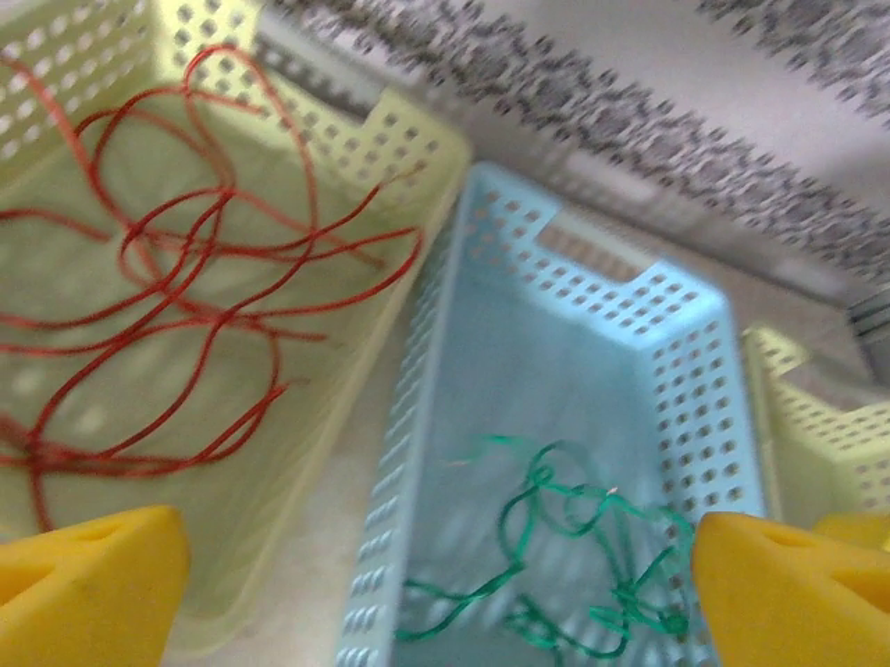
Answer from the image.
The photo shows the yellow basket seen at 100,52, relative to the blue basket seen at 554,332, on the left.
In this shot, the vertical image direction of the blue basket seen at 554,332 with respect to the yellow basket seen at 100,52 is down.
